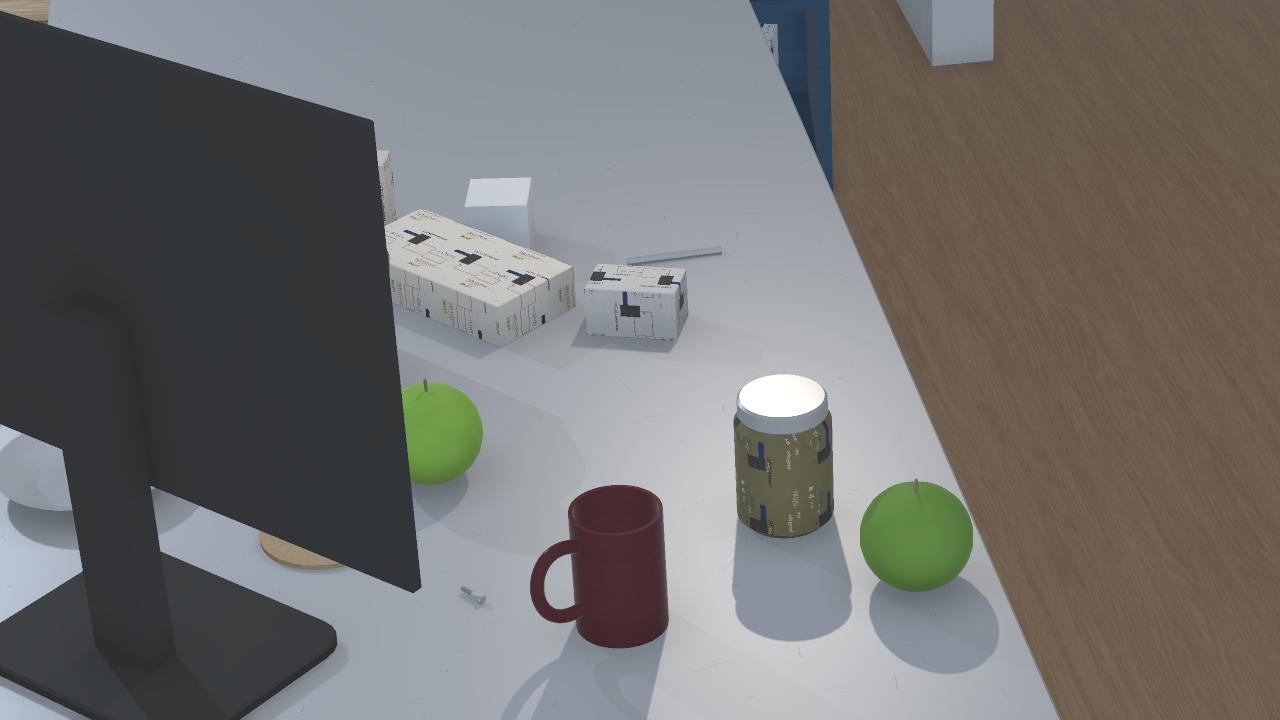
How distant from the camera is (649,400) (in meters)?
2.349

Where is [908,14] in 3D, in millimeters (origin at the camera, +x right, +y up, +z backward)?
(431, 555, -4728)

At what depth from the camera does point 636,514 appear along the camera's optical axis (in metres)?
2.066

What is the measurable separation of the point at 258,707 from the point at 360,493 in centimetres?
23.9

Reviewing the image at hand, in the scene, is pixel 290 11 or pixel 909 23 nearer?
pixel 290 11

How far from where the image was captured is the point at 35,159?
191.2cm

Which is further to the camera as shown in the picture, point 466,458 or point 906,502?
point 466,458

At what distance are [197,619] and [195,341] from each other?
0.929 feet

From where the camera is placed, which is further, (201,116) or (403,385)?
(403,385)

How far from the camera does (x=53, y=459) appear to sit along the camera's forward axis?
7.564ft

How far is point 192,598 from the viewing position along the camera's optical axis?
6.934 ft

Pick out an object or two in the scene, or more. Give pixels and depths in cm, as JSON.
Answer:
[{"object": "box", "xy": [474, 278], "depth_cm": 246.3}]

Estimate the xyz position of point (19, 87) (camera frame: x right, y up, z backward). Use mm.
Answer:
(-398, 175, -1890)

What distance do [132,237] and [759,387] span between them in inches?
19.70

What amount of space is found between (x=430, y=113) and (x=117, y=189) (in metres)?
1.002

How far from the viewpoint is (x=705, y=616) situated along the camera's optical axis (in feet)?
6.820

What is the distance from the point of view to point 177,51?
3023 mm

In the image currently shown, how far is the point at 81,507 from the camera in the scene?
200.2cm
